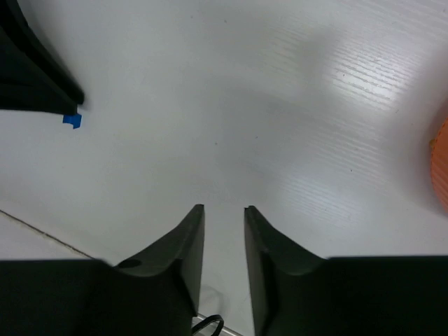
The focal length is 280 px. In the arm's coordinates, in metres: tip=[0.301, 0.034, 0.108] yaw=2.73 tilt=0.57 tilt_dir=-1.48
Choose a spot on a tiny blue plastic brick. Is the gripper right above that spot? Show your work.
Tiny blue plastic brick: pixel (67, 120)
Spot straight below the gripper: (263, 148)
Gap right in the picture ~ -0.226 m
Gap up in the picture ~ 0.016 m
Picture right, in the arm's axes = (cos(yaw), sin(yaw)) = (cos(2.73), sin(2.73)) = (-0.916, 0.400)
Picture up, in the arm's axes = (-sin(yaw), cos(yaw)) = (-0.400, -0.916)
Move = gap right * picture right + gap up * picture up = -0.226 * (-0.916, 0.400) + 0.016 * (-0.400, -0.916) = (0.201, -0.105) m
Goal = tip + move = (0.301, 0.034) + (0.201, -0.105) = (0.502, -0.071) m
Length of the move = sqrt(0.201**2 + (-0.105)**2) = 0.227 m
Lined up (within 0.02 m)? 0.227 >= 0.02, so no
